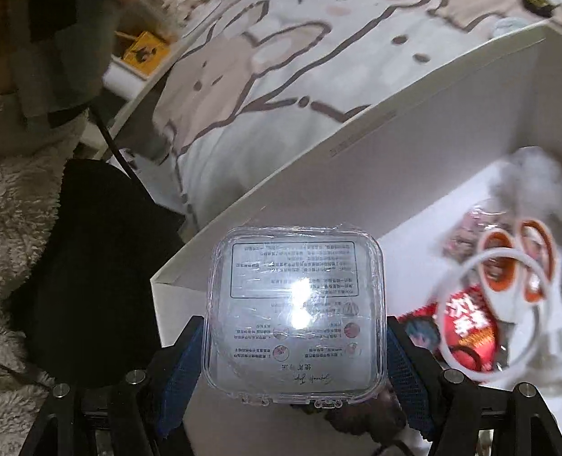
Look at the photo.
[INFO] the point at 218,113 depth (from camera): 36.5 centimeters
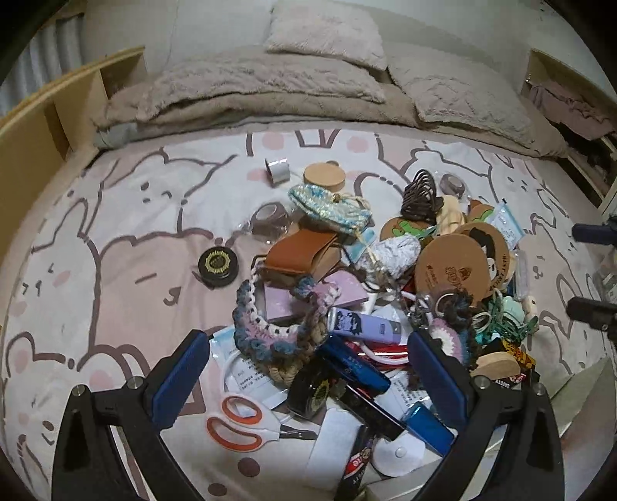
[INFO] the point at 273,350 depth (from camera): 17.5 centimeters
